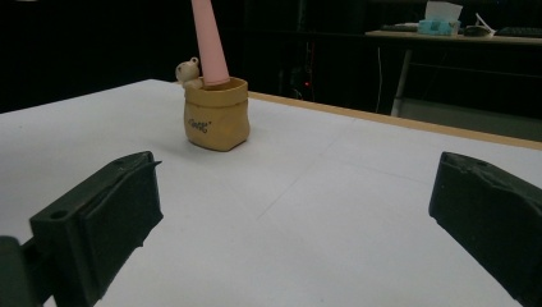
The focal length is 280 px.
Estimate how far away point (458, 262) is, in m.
0.191
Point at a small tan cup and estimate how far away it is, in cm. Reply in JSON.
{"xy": [217, 125], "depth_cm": 32.5}
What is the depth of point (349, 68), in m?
1.641
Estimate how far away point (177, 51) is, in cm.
126.4
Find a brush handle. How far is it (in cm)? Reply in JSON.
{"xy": [210, 45], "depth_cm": 31.5}
